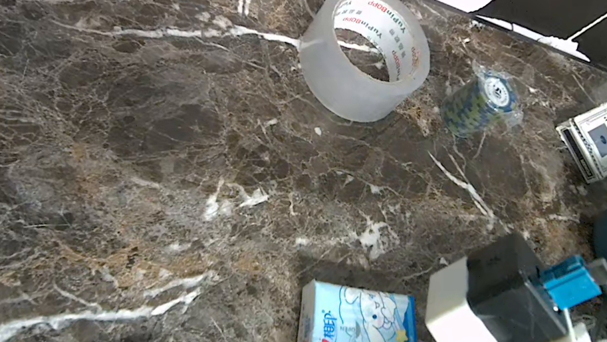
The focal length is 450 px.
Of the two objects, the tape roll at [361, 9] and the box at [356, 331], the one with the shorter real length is the box.
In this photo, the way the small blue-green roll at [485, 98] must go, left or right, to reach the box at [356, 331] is left.
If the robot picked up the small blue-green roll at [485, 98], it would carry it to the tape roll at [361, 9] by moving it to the left in the frame.
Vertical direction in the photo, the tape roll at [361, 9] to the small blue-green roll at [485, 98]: down.
